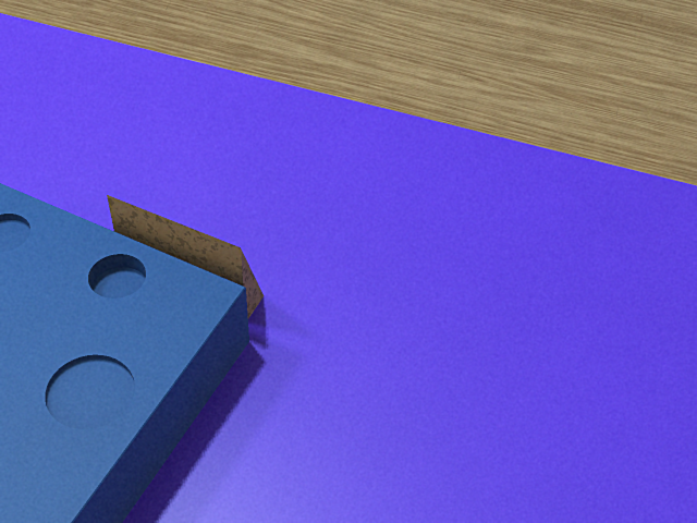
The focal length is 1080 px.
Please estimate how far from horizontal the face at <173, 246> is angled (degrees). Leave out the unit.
90

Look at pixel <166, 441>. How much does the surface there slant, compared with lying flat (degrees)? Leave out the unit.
90

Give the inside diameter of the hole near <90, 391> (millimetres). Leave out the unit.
37

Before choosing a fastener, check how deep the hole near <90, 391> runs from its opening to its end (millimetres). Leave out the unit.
3

